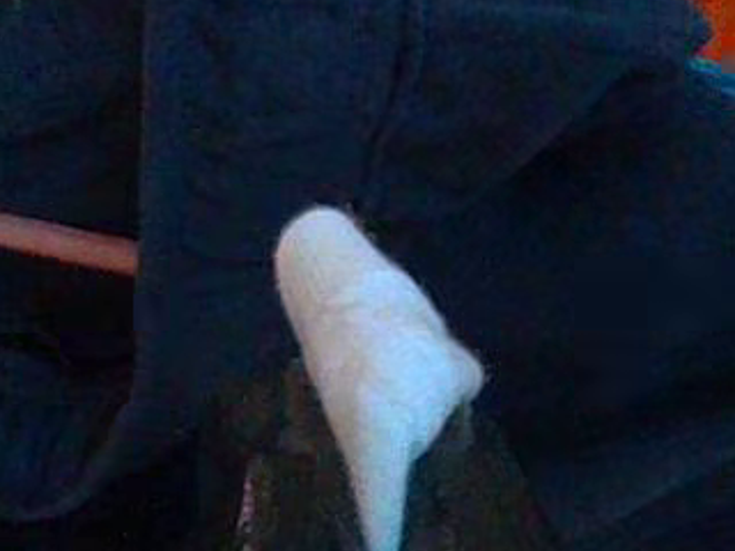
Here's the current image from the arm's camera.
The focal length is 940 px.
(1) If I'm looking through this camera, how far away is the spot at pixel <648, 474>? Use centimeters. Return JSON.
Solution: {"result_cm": 18.2}
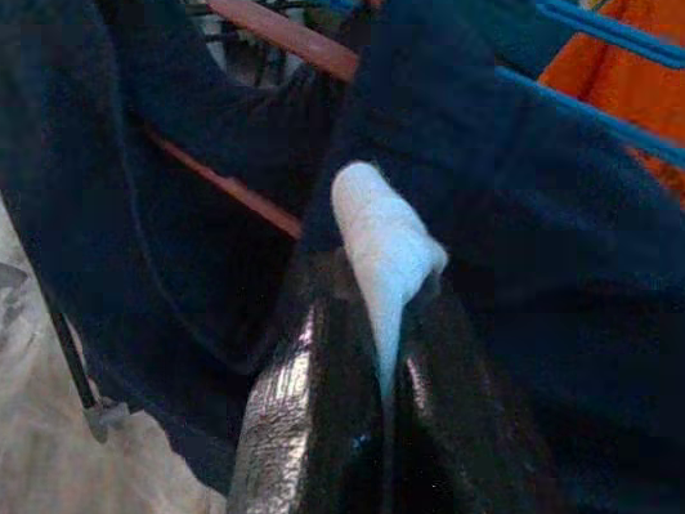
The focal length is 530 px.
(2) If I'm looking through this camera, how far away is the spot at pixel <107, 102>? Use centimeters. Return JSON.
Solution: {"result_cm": 18.8}
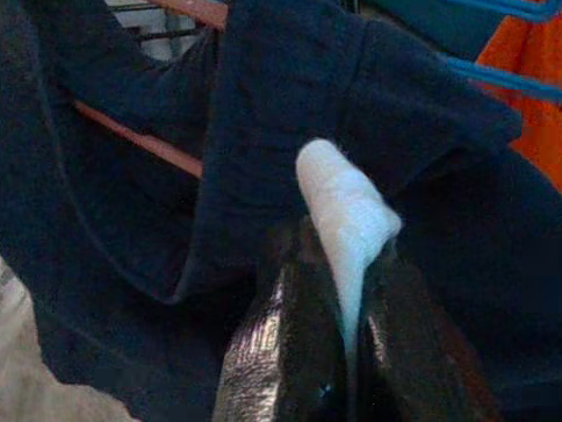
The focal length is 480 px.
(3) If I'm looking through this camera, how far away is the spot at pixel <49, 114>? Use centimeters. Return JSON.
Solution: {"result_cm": 18.9}
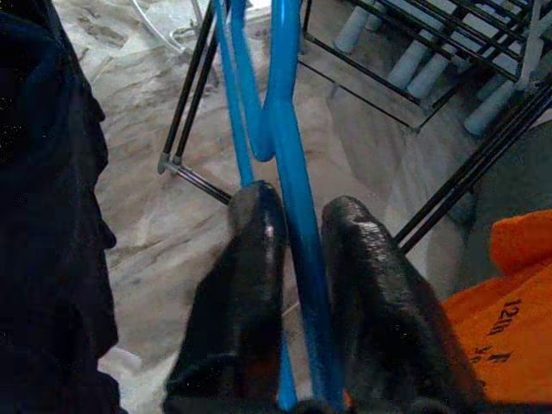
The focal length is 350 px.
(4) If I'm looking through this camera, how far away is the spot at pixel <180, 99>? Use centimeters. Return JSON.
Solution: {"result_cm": 73.8}
